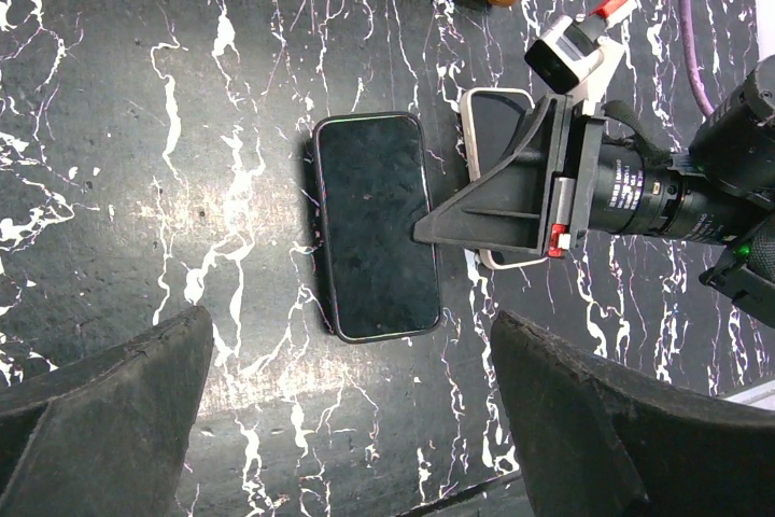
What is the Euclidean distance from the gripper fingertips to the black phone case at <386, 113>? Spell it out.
eight inches
